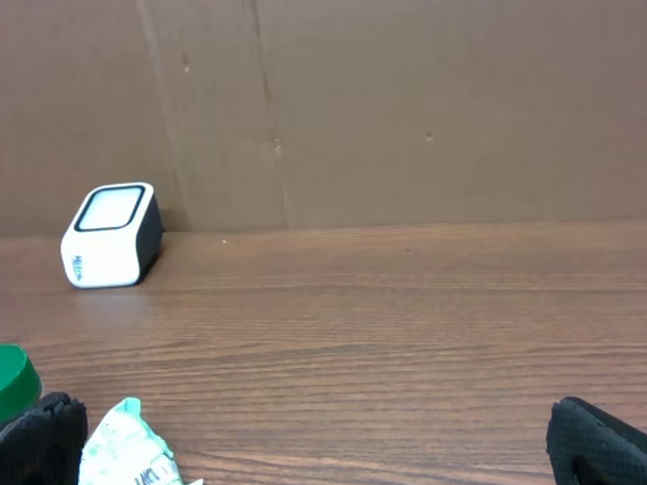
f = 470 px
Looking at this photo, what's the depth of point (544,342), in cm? Maybe 38.6 cm.
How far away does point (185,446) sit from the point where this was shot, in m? Approximately 0.325 m.
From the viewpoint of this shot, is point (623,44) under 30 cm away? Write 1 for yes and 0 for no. 0
